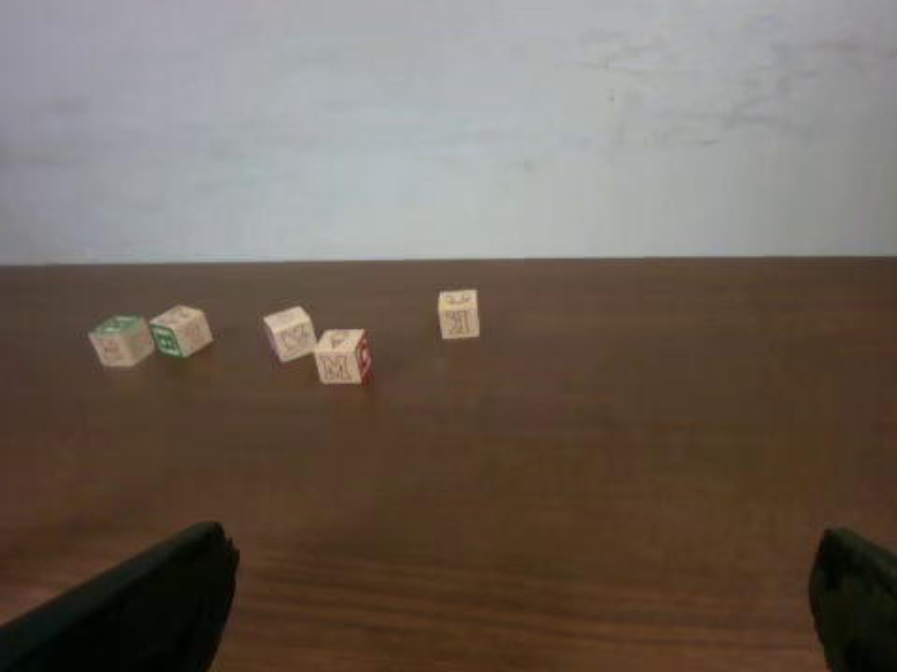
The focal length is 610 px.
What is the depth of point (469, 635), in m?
0.268
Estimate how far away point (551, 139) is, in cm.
56.8
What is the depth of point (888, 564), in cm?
7.8
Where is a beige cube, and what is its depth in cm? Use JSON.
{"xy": [459, 300], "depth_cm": 48.9}
